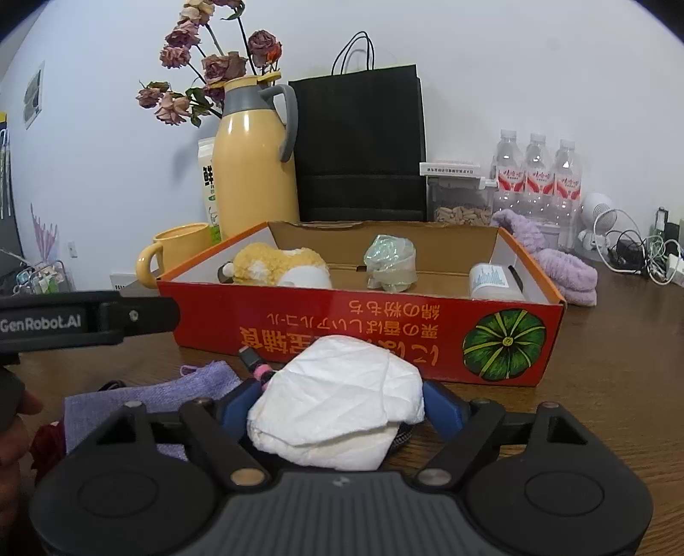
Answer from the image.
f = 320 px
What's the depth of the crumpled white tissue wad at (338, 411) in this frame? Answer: Roughly 4.6 in.
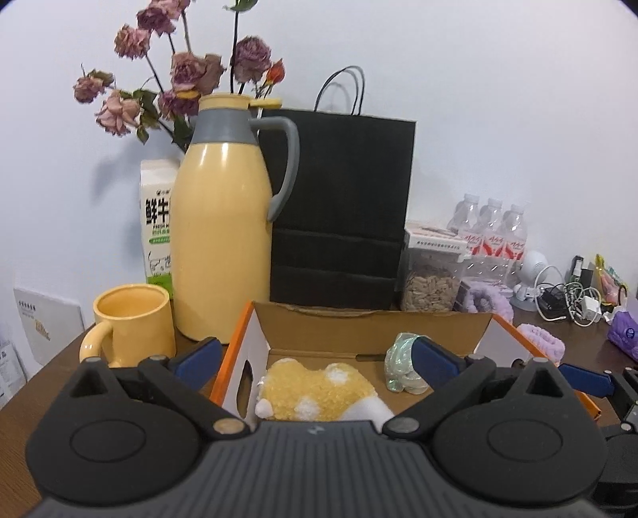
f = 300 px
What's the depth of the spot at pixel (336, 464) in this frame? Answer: Roughly 1.9 in.
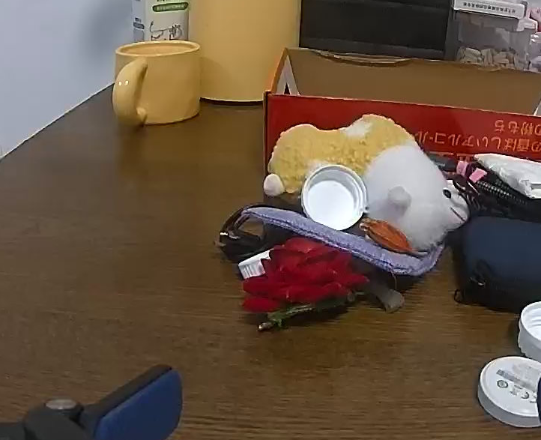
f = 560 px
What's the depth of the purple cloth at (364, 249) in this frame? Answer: Roughly 11.2 in.
